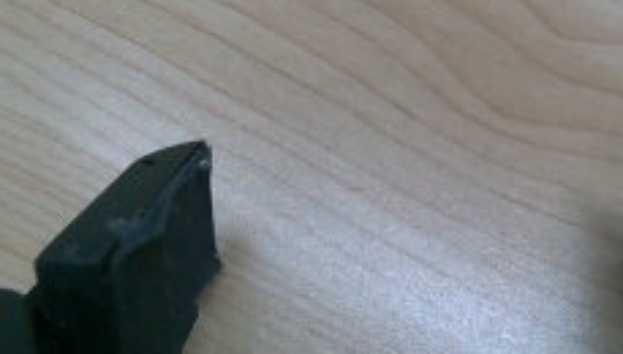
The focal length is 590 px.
How far does the camera sit from the surface at (480, 102)? (Unit: millimeters) Return JSON.
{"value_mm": 120}
For my depth test, please say which of the surface at (82, 194) and the surface at (55, 262) is the farther object. Return JSON.
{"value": "surface at (82, 194)"}
Distance of the surface at (420, 6) relative to the surface at (480, 102)? (Unit: millimeters) Return JSON.
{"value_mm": 28}
Would you say the surface at (330, 61) sits under 60 millimeters away from the camera? Return JSON.
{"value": false}
Need the farther of the surface at (180, 170) and the surface at (412, 126) from the camera. Return JSON.
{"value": "surface at (412, 126)"}
Give the depth of the surface at (420, 6) relative to the camera. (Unit: millimeters) Return JSON.
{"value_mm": 131}
Q: distance between the surface at (412, 126) and the surface at (330, 61)? (Unit: millimeters) Return JSON.
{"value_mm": 23}
Measure the straight-line distance from the surface at (82, 194) to the surface at (180, 170). (Unit: millimeters) Return JSON.
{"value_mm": 44}
